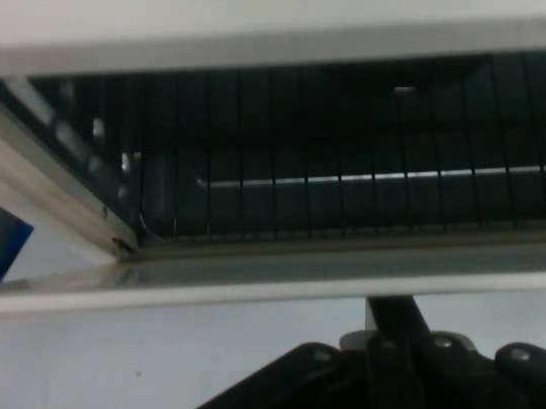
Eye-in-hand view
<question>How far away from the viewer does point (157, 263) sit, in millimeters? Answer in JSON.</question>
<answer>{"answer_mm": 384}</answer>
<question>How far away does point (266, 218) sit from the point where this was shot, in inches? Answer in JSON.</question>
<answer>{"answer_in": 16.3}</answer>
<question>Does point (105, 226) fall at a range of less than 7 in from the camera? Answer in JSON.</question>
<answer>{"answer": false}</answer>
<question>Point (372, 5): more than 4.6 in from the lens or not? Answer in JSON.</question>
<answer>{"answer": true}</answer>
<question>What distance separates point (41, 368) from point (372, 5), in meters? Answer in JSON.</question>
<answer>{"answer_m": 0.379}</answer>
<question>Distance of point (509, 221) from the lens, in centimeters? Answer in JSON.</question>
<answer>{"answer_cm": 40.0}</answer>
